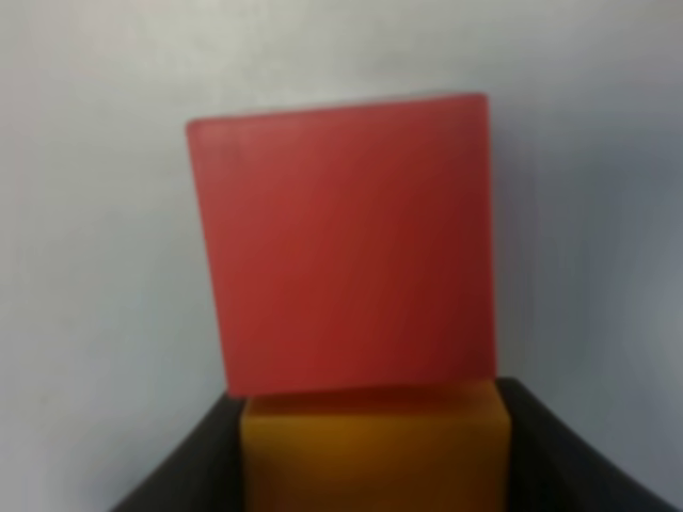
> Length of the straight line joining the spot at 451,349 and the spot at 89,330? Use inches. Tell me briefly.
About 3.0 in, straight-line.
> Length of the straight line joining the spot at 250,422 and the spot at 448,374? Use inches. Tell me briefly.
About 1.2 in, straight-line.
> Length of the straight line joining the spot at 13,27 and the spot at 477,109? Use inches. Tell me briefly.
About 3.4 in, straight-line.
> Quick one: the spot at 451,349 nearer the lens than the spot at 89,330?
Yep.
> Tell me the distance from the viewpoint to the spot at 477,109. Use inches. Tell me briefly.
Its depth is about 3.5 in.
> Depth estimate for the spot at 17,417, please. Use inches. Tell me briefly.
It's about 5.3 in away.
